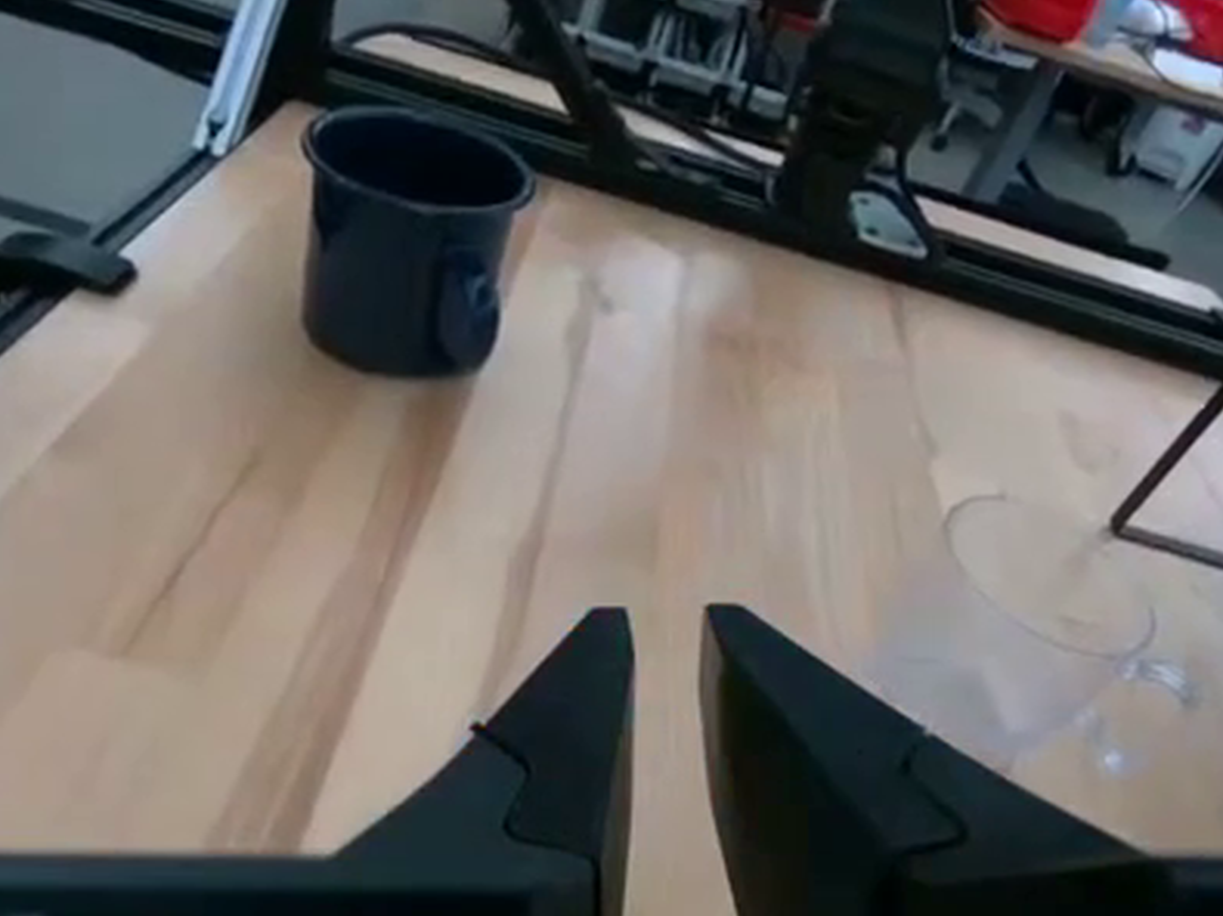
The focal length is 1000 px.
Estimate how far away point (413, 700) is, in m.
0.32
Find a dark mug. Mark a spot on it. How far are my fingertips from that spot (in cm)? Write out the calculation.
Where the fingertips would meet: pixel (661, 645), depth ≈ 10.9 cm
Dark mug: pixel (407, 239), depth ≈ 40.5 cm
Forward = object depth - fingertip depth = 40.5 - 10.9 = 29.6 cm
Right of the fingertips ≈ -7.4 cm
Down from the fingertips ≈ -11.4 cm
Distance = sqrt(forward^2 + right^2 + down^2) = sqrt(29.6^2 + (-7.4)^2 + (-11.4)^2) = 32.6 cm
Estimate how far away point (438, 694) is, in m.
0.33
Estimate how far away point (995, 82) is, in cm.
331.7
